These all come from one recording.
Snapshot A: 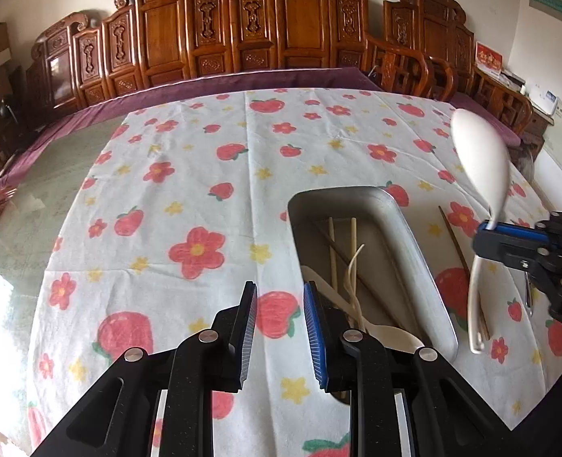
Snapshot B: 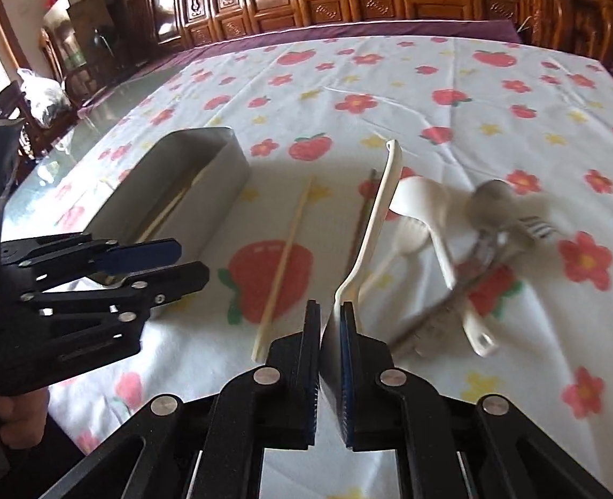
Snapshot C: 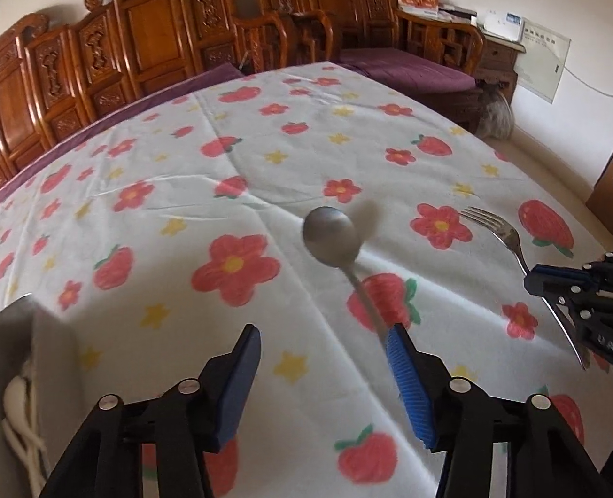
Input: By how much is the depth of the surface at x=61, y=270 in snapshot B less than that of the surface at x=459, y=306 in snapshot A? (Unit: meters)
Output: 0.067 m
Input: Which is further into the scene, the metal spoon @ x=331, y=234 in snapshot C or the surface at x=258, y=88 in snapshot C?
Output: the surface at x=258, y=88 in snapshot C
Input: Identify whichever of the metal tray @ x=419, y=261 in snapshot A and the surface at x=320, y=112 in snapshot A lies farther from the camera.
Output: the surface at x=320, y=112 in snapshot A
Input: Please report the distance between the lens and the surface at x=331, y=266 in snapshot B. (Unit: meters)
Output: 0.255 m
